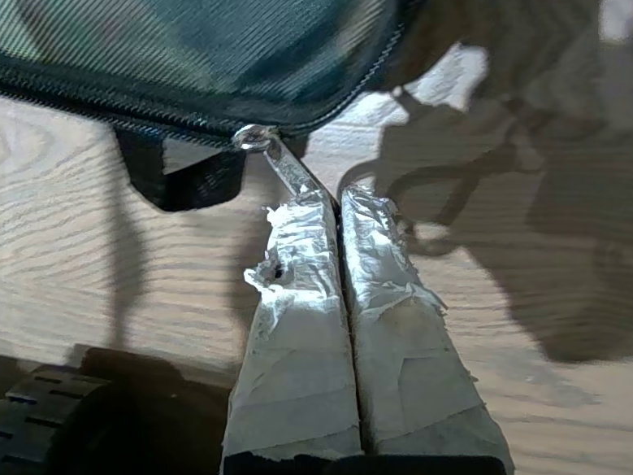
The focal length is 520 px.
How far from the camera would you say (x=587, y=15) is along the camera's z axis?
26.4 cm

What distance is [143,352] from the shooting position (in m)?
0.40

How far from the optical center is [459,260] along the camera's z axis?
0.33 meters

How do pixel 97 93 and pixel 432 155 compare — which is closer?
pixel 97 93

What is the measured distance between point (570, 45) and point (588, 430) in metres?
0.25

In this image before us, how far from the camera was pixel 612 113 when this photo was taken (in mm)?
280

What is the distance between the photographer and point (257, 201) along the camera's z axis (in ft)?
1.09

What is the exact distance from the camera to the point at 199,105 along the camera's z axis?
14.8 cm

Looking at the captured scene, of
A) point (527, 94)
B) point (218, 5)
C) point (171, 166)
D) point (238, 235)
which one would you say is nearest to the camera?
point (218, 5)

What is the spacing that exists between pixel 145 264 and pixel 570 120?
0.921ft

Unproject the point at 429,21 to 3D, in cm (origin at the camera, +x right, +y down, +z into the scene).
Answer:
(5.9, -11.3, 27.7)

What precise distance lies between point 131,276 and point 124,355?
0.07m

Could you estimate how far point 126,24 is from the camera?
0.449 feet

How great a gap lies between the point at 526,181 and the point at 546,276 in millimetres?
63

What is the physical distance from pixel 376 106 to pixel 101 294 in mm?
242

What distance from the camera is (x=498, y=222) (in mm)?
314

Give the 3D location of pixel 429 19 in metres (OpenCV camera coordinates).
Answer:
(0.059, -0.114, 0.276)

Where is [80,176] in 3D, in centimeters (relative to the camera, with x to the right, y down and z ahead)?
(-16.1, -4.2, 34.7)

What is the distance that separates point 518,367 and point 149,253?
0.858ft

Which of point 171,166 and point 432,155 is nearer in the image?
point 171,166

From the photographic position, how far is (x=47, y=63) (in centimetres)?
14.5

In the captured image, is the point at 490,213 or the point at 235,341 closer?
the point at 490,213

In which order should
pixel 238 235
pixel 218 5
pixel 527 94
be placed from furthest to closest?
pixel 238 235 > pixel 527 94 > pixel 218 5
